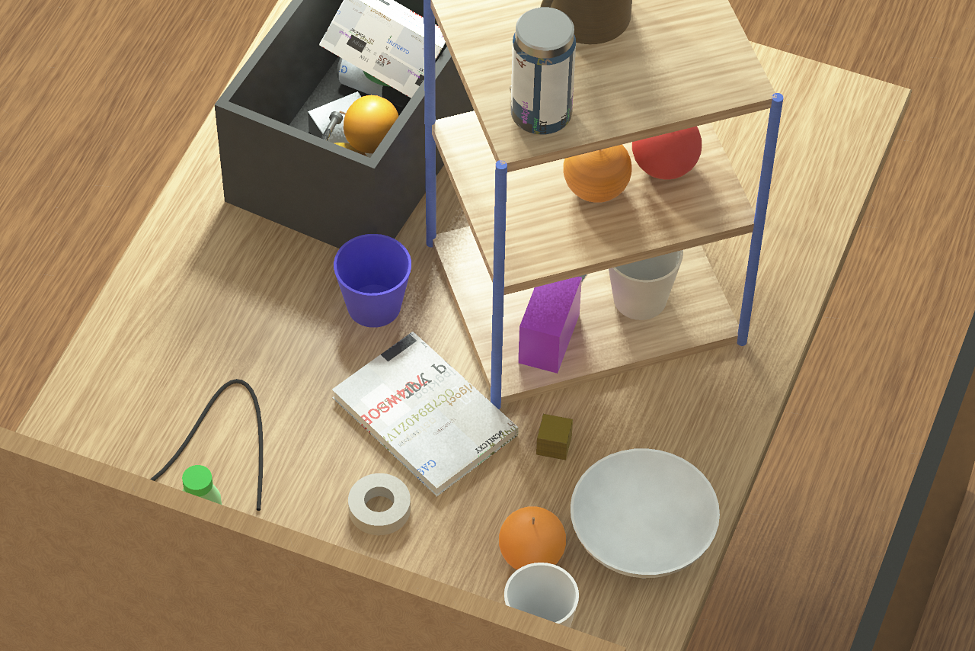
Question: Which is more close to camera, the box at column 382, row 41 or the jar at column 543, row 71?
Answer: jar

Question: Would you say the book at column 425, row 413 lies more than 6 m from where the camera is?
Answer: No

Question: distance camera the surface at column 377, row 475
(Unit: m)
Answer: 2.90

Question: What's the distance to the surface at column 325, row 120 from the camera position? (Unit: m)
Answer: 3.17

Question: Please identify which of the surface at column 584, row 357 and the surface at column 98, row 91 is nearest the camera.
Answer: surface at column 584, row 357

